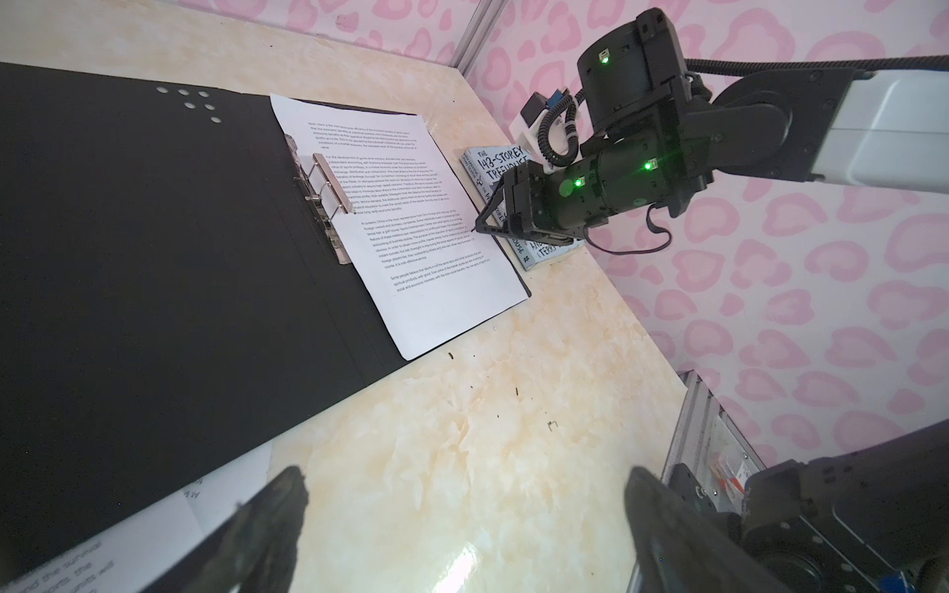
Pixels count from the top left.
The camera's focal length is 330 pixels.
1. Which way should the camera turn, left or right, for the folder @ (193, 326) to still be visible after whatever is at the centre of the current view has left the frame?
Left
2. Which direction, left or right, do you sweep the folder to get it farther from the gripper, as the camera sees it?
Left
